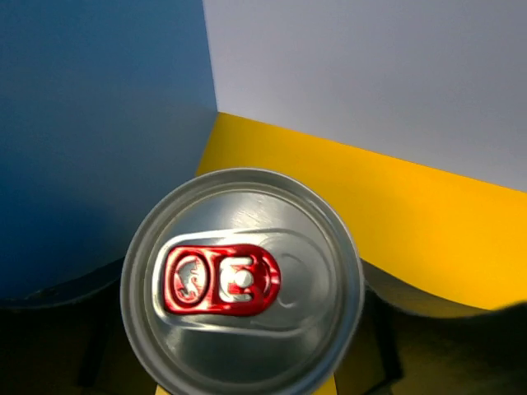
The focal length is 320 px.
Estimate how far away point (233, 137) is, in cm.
23.0
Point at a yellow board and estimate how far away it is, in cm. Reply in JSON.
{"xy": [447, 232], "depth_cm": 21.2}
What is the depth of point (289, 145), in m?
0.23
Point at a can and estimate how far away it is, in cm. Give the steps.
Position in the image: (242, 283)
Opposite edges: (121, 281), (363, 281)
Span in the image = 363 - 121 = 242 px
Physical span ~ 6.2 cm
Depth = focal length * physical span / span in the image = 320 * 6.2 / 242 = 8.2 cm
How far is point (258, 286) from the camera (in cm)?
7.9
